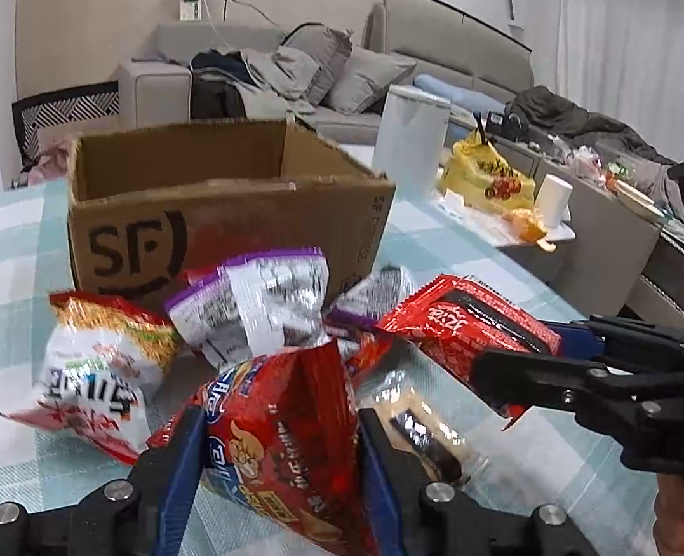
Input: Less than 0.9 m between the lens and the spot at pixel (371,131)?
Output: no
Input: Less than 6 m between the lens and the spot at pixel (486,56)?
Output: yes
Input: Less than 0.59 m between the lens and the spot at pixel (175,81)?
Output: no
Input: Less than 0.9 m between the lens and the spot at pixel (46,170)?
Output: no
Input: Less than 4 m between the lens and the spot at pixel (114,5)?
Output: yes
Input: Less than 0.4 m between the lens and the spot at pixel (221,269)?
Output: yes
